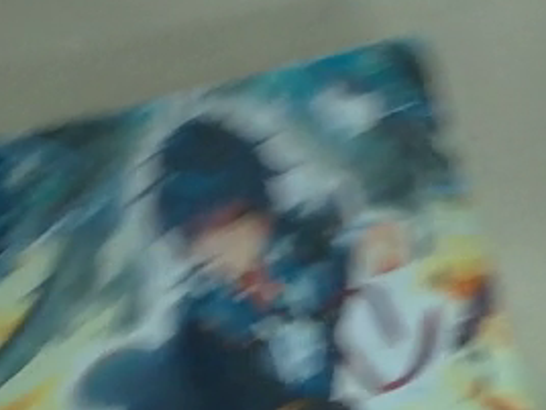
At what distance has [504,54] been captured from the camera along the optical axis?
0.23 m

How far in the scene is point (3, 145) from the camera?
0.16 meters

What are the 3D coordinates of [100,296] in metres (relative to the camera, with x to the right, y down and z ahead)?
(-0.034, 0.018, 0.164)

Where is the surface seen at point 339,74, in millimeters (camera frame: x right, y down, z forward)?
(16, -31, 187)

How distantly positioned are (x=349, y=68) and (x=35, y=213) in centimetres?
7.9

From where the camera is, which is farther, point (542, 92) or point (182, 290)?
point (542, 92)

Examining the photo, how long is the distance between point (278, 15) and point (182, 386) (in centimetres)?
9.5

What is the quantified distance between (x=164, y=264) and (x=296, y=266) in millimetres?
30

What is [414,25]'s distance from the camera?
22.0 centimetres

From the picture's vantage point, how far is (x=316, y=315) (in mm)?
181

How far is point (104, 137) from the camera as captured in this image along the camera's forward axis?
16.7 centimetres

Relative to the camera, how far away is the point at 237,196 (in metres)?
0.18

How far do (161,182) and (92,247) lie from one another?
20mm

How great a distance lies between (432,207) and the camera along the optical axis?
194 millimetres

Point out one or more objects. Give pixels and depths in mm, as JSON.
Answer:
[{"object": "book", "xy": [202, 306], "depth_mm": 171}]

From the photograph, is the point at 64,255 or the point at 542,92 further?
the point at 542,92

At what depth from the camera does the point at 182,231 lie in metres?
0.17
